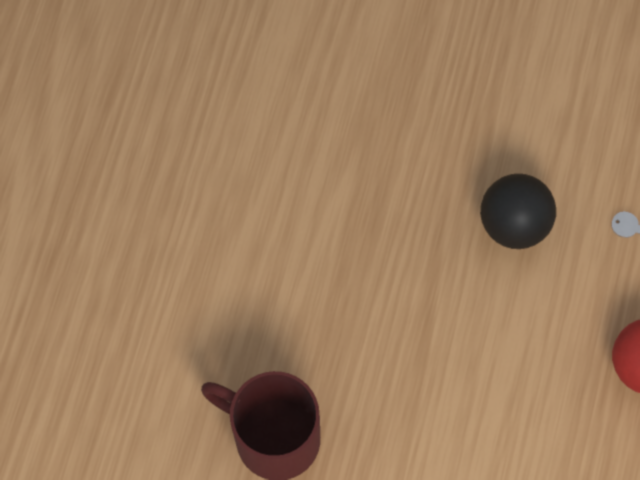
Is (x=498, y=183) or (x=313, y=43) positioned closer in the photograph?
(x=498, y=183)

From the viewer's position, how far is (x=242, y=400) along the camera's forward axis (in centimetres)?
152.5

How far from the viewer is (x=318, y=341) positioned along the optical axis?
161.0cm

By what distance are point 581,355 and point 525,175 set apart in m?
0.175

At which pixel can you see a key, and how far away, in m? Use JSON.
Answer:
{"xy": [625, 225], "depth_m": 1.640}

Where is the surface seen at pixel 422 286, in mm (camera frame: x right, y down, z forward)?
(97, 44, 1626)

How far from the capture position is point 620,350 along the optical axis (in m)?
1.553

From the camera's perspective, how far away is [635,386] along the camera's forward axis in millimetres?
1552

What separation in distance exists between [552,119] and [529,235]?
0.151 m

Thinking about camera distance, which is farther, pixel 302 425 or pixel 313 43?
pixel 313 43

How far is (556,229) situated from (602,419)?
0.616 feet

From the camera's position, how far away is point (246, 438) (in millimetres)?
1576

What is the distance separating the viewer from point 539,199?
1582 mm

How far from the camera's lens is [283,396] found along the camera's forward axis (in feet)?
5.168

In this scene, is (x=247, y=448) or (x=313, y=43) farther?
(x=313, y=43)

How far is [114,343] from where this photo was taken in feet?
5.286

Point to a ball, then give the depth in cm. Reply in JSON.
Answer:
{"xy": [518, 211], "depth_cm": 157.7}

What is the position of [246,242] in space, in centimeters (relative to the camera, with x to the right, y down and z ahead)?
(-7.0, 0.2, 164.2)

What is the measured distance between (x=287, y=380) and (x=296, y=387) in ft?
0.047
